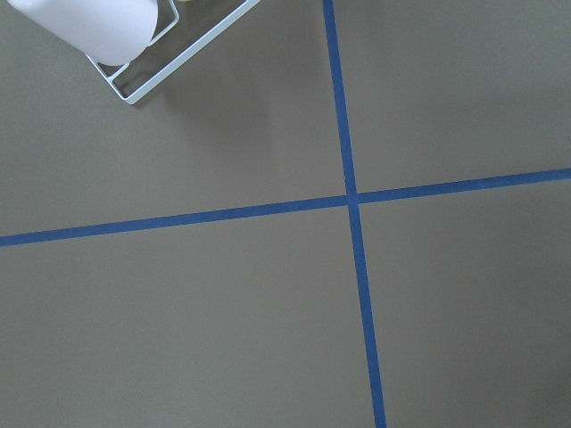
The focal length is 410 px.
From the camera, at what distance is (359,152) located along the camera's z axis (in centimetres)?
39.8

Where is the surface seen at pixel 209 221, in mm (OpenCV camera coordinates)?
(-75, 5, 405)

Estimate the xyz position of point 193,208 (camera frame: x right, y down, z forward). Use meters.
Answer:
(-0.091, -0.008, 0.407)

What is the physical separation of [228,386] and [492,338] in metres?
0.249

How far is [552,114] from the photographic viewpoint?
1.273ft

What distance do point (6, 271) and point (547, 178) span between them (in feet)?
1.749

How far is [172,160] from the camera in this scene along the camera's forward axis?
1.347 ft

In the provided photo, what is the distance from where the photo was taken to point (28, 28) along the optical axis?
430mm

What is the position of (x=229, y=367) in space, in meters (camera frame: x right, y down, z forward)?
(-0.054, 0.145, 0.396)

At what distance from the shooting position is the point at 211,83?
1.350 ft

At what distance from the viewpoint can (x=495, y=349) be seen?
0.379 m

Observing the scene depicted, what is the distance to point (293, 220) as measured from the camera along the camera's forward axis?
0.399 metres

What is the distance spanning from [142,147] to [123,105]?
4.7 centimetres

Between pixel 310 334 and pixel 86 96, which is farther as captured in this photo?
pixel 86 96

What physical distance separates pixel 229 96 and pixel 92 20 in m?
0.147

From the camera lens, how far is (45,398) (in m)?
0.407

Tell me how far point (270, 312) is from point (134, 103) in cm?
24.7

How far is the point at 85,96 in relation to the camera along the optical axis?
0.421 m

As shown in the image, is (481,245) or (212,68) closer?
(481,245)

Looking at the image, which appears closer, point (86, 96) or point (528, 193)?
point (528, 193)

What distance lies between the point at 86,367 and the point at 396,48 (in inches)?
17.07
